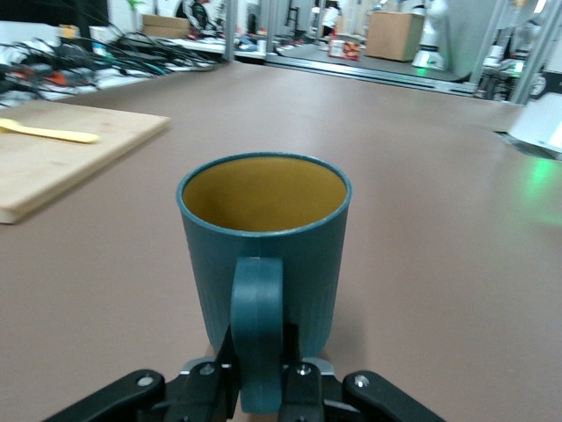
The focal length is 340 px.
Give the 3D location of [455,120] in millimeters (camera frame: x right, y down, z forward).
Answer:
(447, -247, 881)

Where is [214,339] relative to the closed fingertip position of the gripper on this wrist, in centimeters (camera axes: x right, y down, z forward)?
(-2.3, -0.1, 0.1)

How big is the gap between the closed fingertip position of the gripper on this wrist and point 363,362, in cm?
7.9

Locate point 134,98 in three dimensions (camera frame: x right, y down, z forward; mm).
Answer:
(-318, -249, 722)

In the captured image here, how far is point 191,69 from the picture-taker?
3.690 feet

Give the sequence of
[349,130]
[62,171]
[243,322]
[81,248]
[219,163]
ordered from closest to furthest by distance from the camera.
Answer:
[243,322]
[219,163]
[81,248]
[62,171]
[349,130]

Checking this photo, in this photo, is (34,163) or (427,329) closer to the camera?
(427,329)

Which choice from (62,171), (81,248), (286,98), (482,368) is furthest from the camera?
(286,98)

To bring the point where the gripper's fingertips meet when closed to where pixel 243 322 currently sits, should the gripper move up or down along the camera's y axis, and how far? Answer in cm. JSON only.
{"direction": "up", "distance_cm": 2.8}

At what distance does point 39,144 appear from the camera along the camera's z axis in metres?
0.41

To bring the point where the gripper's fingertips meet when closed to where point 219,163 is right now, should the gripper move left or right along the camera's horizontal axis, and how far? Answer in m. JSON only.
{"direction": "left", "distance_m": 0.021}

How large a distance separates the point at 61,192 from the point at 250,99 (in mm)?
562

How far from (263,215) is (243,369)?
0.09 metres

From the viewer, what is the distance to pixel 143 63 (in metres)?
1.00

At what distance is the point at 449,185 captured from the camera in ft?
1.56

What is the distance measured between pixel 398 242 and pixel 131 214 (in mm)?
261

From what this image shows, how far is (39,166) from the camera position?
35.7cm

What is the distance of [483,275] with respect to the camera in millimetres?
298

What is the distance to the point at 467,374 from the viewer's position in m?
0.21

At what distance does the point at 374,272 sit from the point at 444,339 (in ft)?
0.25

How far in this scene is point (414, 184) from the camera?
46.9cm

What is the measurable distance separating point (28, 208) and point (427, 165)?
52.4cm

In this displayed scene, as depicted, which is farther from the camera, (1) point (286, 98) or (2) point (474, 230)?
(1) point (286, 98)

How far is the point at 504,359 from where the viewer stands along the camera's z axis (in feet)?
0.72

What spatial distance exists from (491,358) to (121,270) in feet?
0.88

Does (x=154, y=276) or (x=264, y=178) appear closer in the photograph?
(x=264, y=178)

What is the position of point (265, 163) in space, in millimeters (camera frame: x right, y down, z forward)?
(-9, -26, 174)
